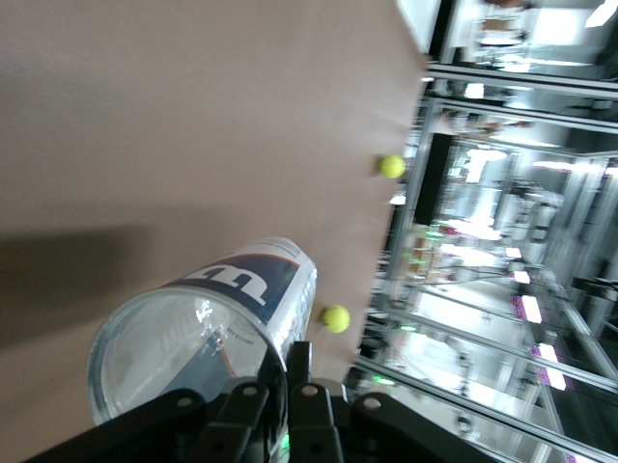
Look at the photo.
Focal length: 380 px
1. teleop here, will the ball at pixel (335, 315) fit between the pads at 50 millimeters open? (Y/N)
N
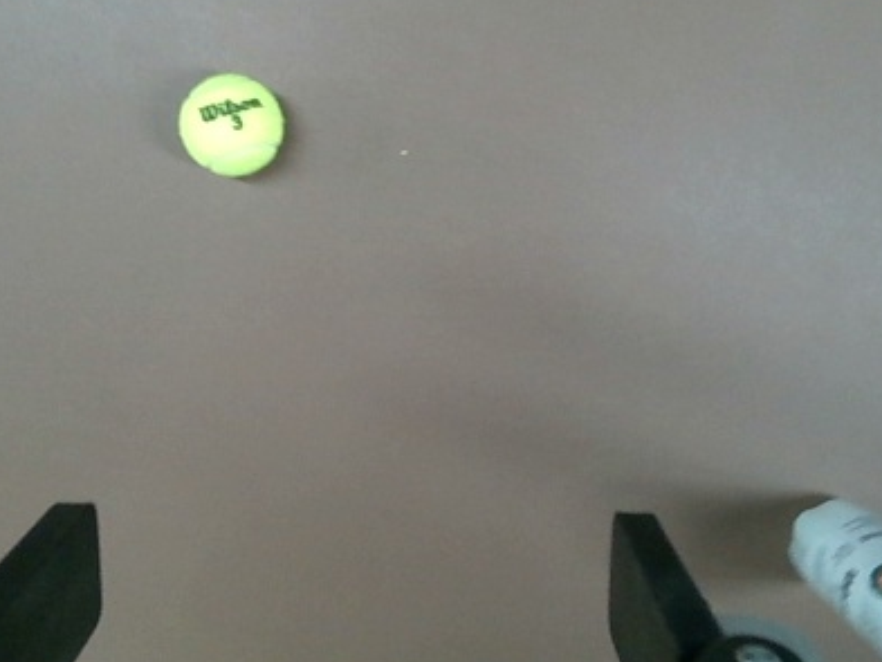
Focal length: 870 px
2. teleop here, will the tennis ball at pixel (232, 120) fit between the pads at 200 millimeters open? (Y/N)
Y
